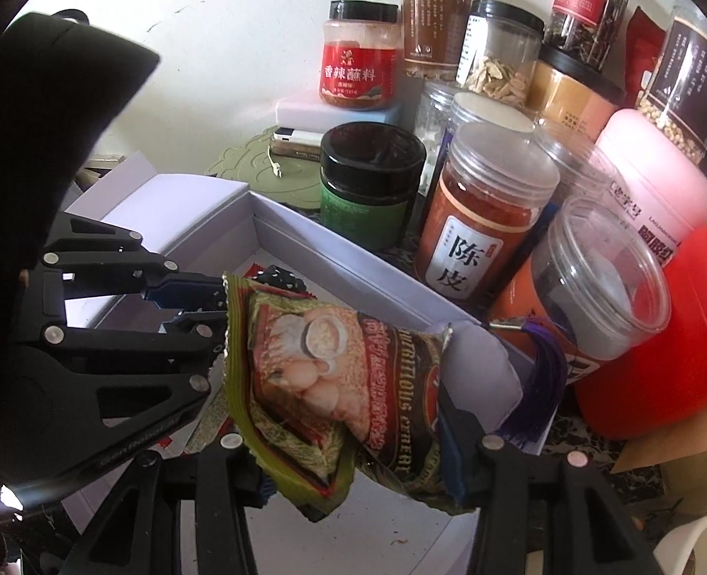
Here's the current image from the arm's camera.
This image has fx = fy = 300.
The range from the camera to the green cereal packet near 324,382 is 8 cm.
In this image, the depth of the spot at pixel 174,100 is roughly 36 cm.
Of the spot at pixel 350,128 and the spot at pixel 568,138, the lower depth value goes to the spot at pixel 568,138.
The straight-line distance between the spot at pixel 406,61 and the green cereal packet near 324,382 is 26 cm.
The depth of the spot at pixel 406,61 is 20 cm.
